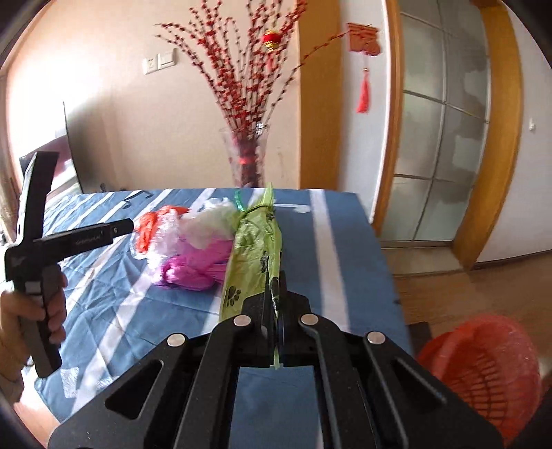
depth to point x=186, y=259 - 0.236 metres
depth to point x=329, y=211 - 0.411 metres
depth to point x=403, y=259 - 1.291 metres
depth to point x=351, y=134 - 0.751 metres
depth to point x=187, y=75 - 0.657 metres
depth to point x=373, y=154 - 0.784 metres
